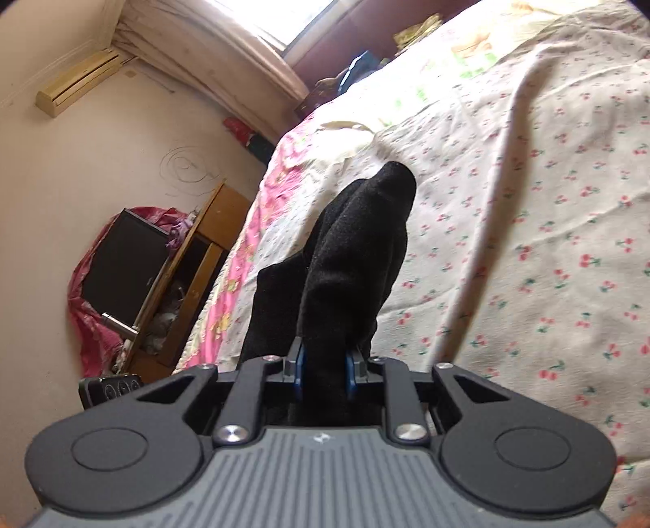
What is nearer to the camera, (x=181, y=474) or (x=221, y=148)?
(x=181, y=474)

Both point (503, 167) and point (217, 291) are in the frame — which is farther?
point (217, 291)

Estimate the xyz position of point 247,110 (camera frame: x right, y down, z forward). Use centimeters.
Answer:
(-58.1, -128.5, 208.4)

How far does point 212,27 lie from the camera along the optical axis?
1.55 m

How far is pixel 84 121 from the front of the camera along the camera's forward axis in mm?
1441

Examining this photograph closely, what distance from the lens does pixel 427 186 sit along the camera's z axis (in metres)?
0.38

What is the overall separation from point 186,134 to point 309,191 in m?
1.89

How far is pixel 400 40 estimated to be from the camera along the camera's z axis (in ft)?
4.50

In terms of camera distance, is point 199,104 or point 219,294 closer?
point 219,294

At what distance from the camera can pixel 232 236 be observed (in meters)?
1.49

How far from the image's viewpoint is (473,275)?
24.7cm

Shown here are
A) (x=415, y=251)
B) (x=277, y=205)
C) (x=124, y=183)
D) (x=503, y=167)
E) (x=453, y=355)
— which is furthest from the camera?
(x=124, y=183)

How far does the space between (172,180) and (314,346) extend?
2144 millimetres

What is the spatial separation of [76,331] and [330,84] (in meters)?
2.08

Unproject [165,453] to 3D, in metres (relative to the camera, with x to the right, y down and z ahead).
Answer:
(-0.031, 0.036, 0.047)

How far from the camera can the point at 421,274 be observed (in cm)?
30.9

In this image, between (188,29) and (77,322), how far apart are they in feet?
7.21

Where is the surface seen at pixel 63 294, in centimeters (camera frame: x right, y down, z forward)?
(-141.8, 11.1, 121.3)

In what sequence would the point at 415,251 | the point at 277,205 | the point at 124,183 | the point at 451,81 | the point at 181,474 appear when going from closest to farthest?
the point at 181,474, the point at 415,251, the point at 451,81, the point at 277,205, the point at 124,183

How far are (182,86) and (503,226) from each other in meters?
2.76

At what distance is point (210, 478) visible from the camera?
0.141ft

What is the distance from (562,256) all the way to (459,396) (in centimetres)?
19.8

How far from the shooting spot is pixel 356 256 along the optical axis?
12.6cm
